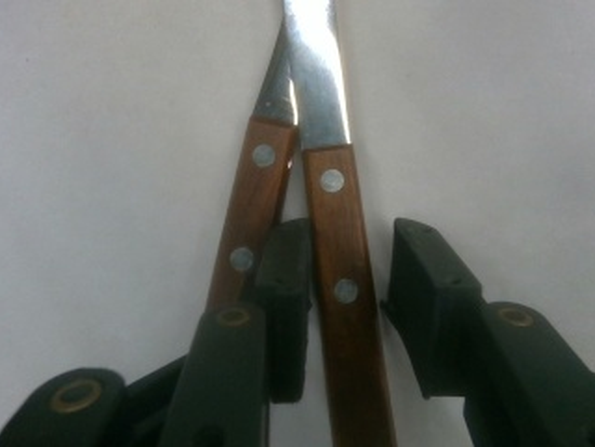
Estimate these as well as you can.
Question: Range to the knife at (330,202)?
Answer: Roughly 9.0 cm.

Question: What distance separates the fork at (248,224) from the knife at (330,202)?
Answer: Roughly 2.0 cm.

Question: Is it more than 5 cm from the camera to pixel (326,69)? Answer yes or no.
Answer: Yes.

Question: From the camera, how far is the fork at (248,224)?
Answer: Roughly 9.5 cm.

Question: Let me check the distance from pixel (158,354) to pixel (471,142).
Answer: Roughly 10.6 cm.

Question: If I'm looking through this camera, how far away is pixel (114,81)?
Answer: Roughly 12.1 cm.

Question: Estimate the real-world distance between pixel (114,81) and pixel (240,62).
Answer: Roughly 3.8 cm.

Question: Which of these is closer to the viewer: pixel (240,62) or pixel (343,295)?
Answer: Pixel (343,295).

